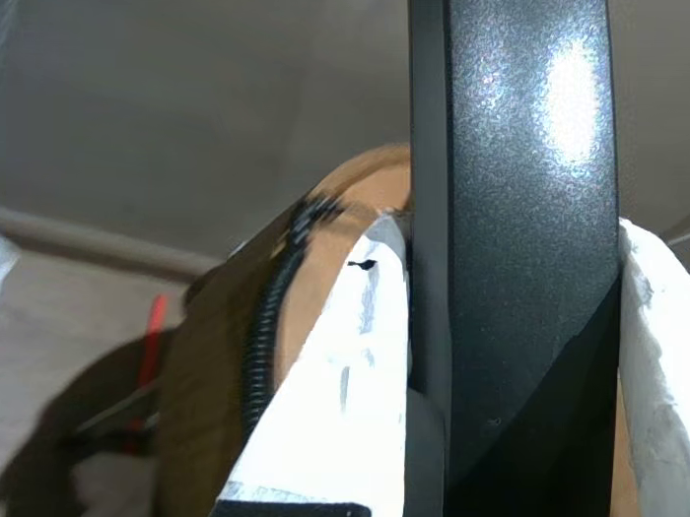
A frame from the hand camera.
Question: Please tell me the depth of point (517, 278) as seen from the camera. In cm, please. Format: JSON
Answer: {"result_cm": 8.9}

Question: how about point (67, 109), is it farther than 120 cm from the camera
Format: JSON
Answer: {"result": false}

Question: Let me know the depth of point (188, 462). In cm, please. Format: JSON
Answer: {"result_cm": 41.3}

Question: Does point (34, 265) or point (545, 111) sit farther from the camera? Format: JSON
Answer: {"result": "point (34, 265)"}

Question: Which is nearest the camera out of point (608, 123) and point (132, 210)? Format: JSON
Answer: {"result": "point (608, 123)"}

